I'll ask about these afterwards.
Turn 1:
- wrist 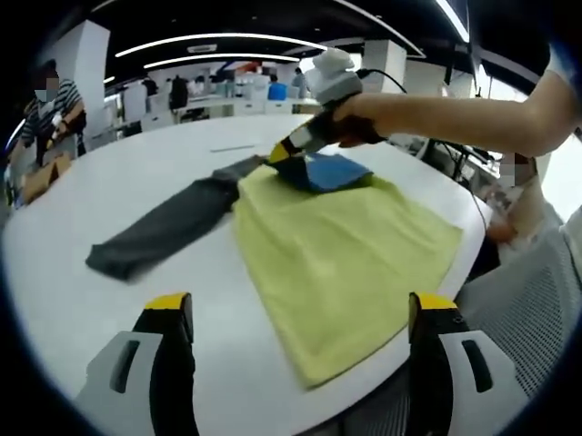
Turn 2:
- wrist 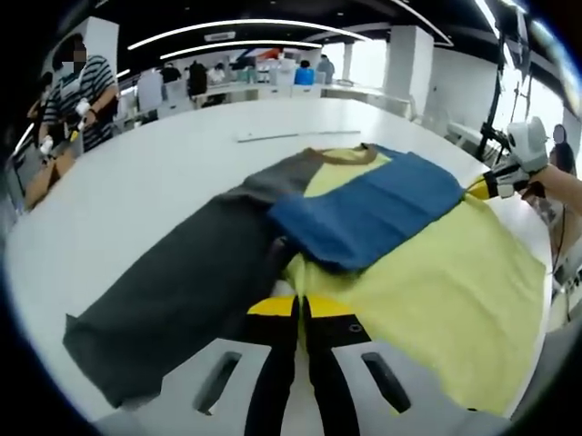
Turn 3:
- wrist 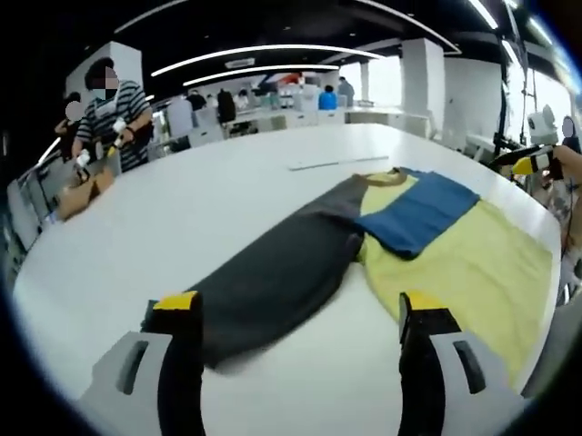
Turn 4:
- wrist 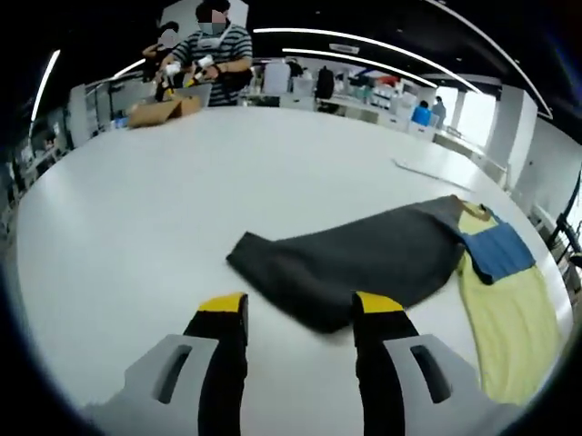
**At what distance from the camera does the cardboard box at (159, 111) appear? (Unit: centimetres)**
58.7cm from the camera.

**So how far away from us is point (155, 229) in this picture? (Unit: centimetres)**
About 18.9cm.

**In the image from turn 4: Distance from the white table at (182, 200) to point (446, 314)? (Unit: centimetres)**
They're about 34.9cm apart.

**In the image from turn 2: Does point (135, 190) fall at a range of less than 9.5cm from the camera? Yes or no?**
no

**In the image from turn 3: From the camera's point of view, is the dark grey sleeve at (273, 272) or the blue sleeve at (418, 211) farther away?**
the blue sleeve

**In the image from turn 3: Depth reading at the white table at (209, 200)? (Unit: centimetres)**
Approximately 35.6cm.

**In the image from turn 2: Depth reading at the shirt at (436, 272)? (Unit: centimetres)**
I'd say 13.7cm.

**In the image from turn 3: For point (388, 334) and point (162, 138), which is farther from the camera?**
Point (162, 138) sits farther back.

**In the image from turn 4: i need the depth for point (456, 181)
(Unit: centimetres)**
41.7cm.

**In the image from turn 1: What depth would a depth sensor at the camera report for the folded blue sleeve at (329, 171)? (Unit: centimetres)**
It's 40.1cm away.

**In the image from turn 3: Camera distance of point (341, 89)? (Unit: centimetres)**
The camera is 327.3cm from point (341, 89).

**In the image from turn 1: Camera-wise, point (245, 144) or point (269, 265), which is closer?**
I'd say point (269, 265).

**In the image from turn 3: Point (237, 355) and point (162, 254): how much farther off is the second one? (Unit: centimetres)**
Estimated 10.9cm.

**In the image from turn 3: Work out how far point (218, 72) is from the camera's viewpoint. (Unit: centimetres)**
It's 415.2cm away.

